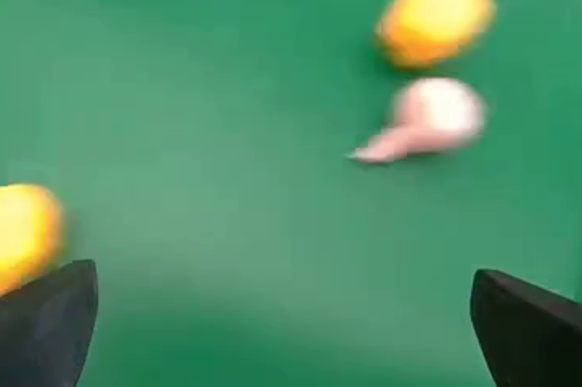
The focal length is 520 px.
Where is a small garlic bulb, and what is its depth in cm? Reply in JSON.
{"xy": [438, 106], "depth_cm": 31.5}
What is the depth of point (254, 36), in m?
0.347
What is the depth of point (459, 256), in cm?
33.9
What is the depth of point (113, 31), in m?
0.333
